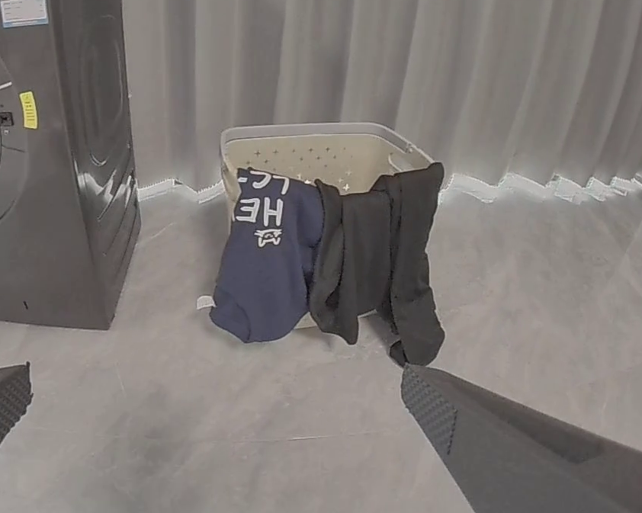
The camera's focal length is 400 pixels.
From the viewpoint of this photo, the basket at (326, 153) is 874 millimeters away.
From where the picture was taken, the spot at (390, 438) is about 691 millimeters away.
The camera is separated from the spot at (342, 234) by 645 millimeters.
